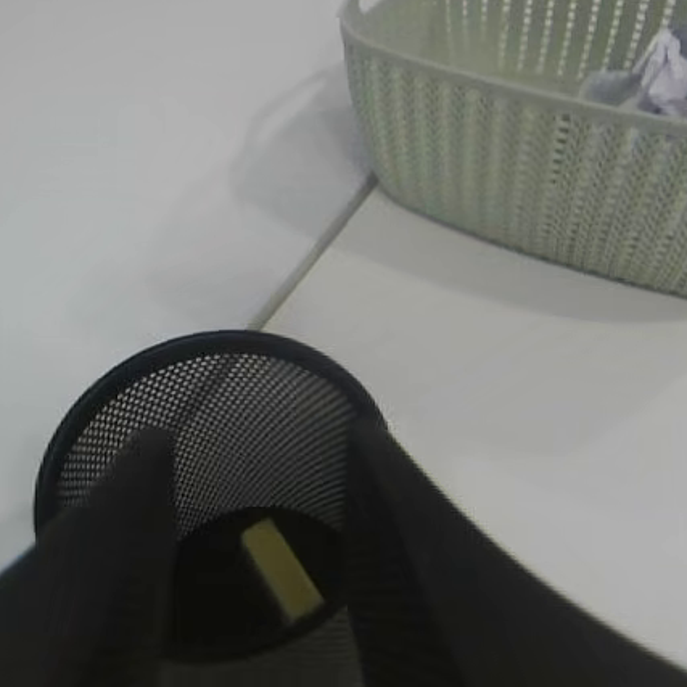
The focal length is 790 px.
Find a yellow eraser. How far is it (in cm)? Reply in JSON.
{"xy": [288, 583], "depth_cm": 24.2}
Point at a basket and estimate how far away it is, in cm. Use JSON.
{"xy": [586, 213], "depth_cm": 31.1}
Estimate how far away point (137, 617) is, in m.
0.089
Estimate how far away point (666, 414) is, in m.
0.293
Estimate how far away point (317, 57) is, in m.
0.493
